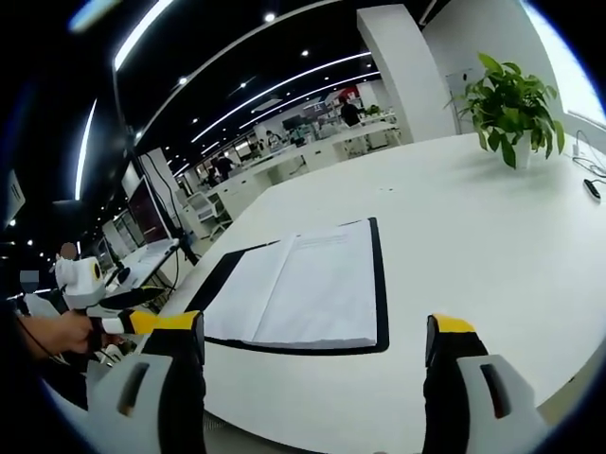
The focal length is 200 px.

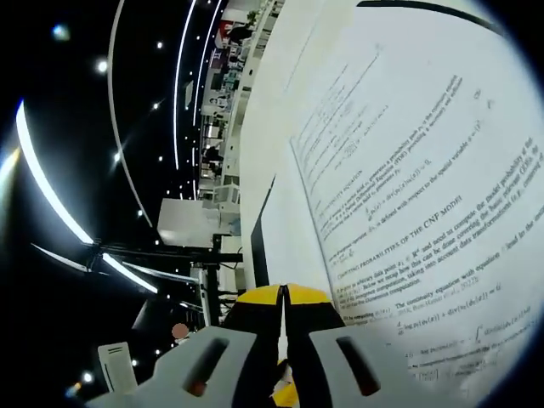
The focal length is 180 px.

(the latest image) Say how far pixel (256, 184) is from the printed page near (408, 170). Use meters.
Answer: 0.374 m.
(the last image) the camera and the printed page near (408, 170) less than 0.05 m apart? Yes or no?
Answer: No.
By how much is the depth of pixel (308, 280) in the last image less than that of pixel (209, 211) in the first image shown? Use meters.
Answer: 2.857 m.
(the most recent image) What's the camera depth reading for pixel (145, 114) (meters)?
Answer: 2.778 m.
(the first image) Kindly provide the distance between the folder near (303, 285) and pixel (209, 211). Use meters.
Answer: 3.168 m.
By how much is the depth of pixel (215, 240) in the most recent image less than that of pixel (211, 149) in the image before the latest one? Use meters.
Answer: 0.928 m.
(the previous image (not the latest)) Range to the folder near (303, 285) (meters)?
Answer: 0.344 m.
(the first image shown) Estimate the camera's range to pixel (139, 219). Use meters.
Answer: 0.597 m.
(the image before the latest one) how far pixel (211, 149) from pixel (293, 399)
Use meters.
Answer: 6.477 m.
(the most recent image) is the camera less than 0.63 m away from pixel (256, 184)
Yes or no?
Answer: Yes.
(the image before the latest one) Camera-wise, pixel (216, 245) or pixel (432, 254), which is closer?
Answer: Pixel (432, 254).
